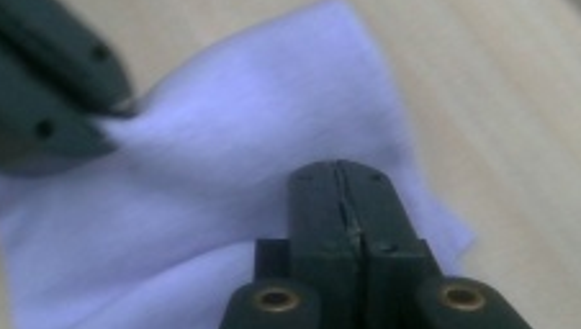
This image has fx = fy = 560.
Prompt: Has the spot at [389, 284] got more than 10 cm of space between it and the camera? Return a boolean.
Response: false

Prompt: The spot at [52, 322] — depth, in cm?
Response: 10.2

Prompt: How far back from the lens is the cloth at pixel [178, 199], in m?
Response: 0.099

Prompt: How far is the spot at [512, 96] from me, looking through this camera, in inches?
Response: 5.9

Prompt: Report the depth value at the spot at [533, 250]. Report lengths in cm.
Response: 13.3

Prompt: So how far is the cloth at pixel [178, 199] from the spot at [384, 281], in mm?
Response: 42

